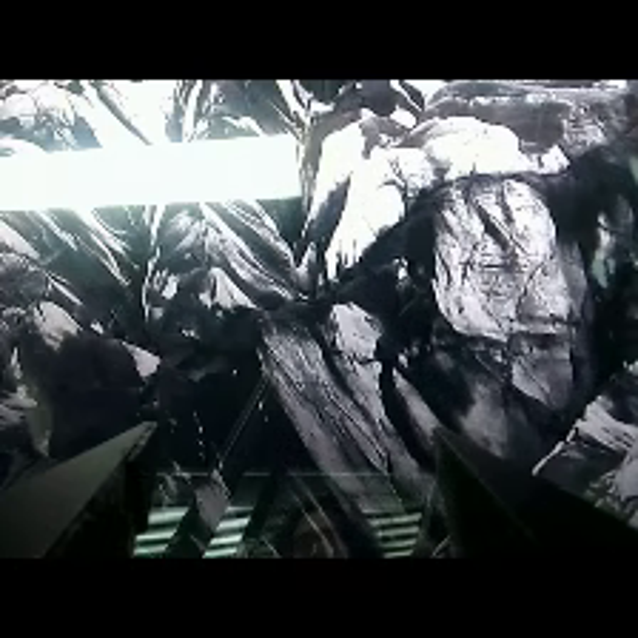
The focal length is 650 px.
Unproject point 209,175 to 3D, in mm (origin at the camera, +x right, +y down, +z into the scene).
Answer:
(-35, -91, 331)

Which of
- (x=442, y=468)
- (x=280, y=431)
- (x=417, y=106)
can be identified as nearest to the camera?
(x=442, y=468)

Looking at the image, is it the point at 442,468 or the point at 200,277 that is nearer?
the point at 442,468

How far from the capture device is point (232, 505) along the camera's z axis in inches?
16.78

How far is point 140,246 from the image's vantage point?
357mm

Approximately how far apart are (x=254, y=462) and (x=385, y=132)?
0.686 feet

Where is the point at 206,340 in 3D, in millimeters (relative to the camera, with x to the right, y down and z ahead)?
(-41, -8, 375)

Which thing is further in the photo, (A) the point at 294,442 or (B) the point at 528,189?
(A) the point at 294,442

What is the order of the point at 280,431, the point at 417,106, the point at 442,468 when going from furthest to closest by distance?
the point at 280,431
the point at 417,106
the point at 442,468

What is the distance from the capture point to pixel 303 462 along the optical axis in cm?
39.8

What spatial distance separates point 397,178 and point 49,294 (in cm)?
21.1

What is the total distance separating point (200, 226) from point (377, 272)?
9.5 centimetres

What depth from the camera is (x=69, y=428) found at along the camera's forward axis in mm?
427

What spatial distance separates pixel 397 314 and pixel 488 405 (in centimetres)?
7.2

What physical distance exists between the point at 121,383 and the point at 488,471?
0.301m

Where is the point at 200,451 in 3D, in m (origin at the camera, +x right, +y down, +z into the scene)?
(-0.049, 0.061, 0.412)

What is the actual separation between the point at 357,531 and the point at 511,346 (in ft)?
0.510

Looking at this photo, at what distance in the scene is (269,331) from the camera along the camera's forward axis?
36.3 cm

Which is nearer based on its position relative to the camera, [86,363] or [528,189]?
[528,189]

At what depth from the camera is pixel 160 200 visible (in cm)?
34.3

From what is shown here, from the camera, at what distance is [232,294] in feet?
1.176

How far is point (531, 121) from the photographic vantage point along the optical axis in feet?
0.947

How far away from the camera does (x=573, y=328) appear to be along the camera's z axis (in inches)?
12.77
